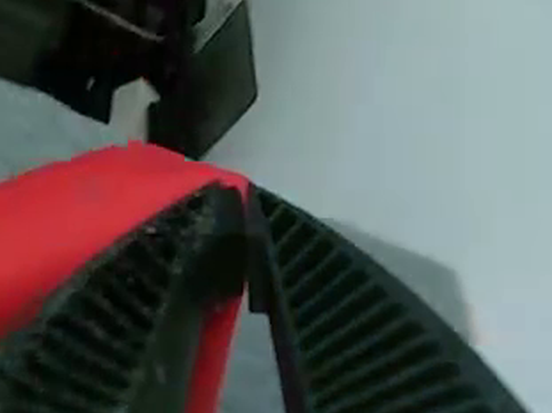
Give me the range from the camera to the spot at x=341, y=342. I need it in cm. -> 10 cm.
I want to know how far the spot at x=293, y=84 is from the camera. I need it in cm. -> 111 cm.
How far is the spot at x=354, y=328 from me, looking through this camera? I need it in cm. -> 10 cm.
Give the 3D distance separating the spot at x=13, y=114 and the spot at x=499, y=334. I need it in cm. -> 43 cm.
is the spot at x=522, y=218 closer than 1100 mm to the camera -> Yes.
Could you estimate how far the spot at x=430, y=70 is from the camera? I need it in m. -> 0.86 m.
